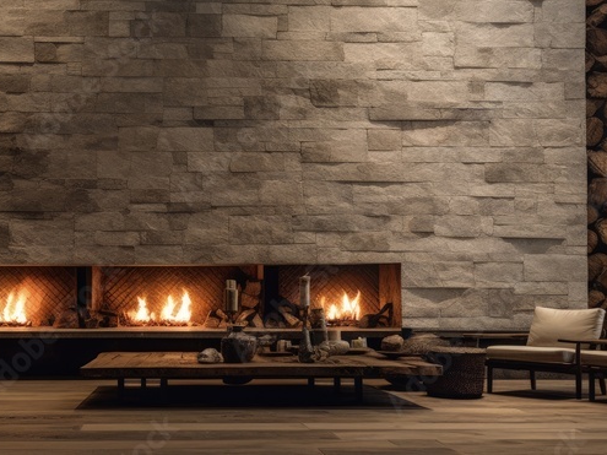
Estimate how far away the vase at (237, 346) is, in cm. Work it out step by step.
Edge pixels: (220, 344), (259, 344)
Real span ≈ 24.9 cm
Span in the image = 259 - 220 = 39 px
Focal length ≈ 1010 px
Depth = focal length · real span / span in the image = 1010 · 24.9 / 39 = 644.8 cm
